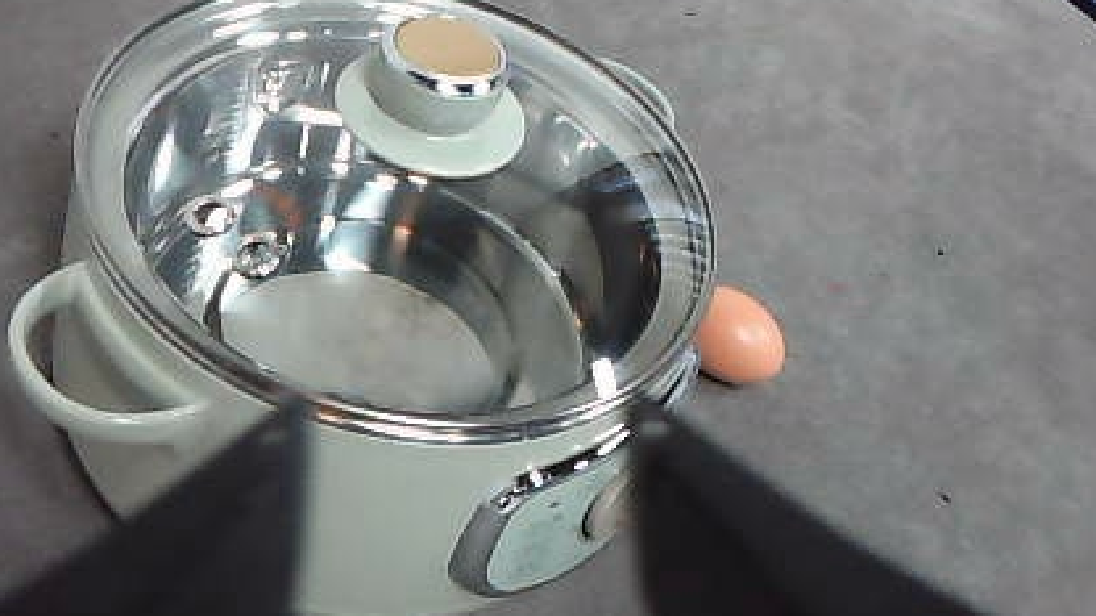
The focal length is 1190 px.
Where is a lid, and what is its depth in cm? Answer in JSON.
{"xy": [399, 211], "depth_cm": 54.6}
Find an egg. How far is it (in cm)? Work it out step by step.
Pixel: (744, 351)
Edges: (726, 380), (758, 305)
Size in the image = √((758 − 726)² + (380 − 305)²) = 82 px
True size ≈ 4.0 cm
Distance = focal length × true size ÷ size in the image = 1190 × 4.0 ÷ 82 = 58.0 cm
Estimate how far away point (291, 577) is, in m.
0.18
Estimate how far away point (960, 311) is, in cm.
67.8
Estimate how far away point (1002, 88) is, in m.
0.87
